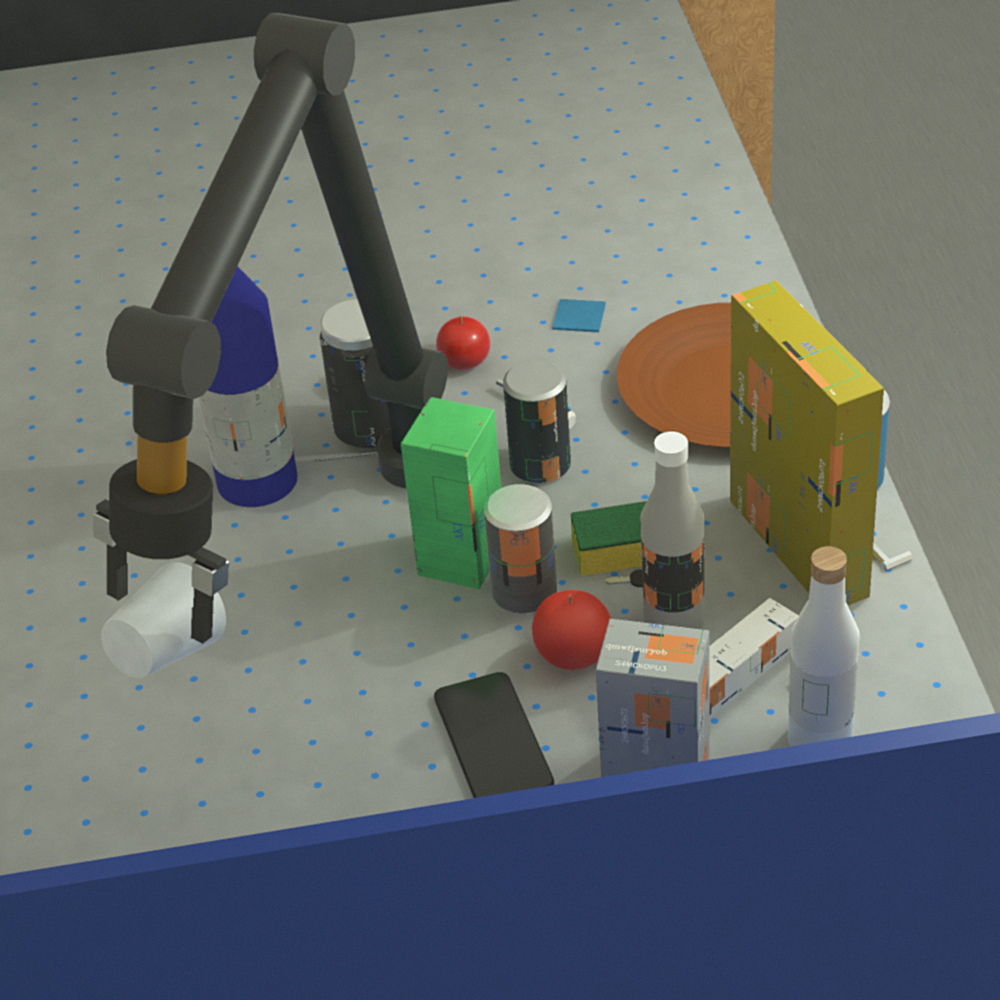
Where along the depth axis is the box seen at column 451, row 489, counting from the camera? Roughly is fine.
Somewhere near 2.1 meters.
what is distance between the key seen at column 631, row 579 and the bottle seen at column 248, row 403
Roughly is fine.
roughly 0.4 meters
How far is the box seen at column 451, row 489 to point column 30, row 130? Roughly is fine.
Around 1.1 meters.
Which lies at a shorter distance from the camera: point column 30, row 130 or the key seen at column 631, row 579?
That would be the key seen at column 631, row 579.
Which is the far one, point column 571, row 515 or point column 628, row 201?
point column 628, row 201
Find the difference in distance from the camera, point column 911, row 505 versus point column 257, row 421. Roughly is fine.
The gap is 1.1 meters.
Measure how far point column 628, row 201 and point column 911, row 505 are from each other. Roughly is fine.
Looks like 0.8 meters.
